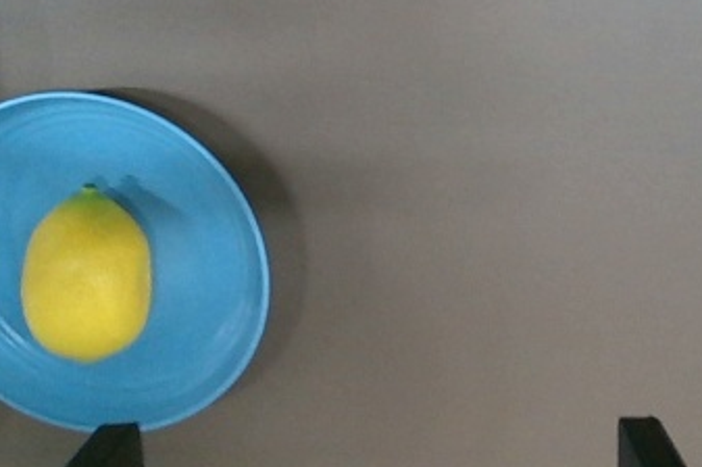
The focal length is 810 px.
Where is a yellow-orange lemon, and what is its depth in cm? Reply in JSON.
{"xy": [88, 278], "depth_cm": 39.1}
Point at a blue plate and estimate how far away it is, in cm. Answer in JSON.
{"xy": [192, 228], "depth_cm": 43.3}
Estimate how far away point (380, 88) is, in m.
0.42
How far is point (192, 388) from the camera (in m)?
0.45
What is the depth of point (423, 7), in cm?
41.0
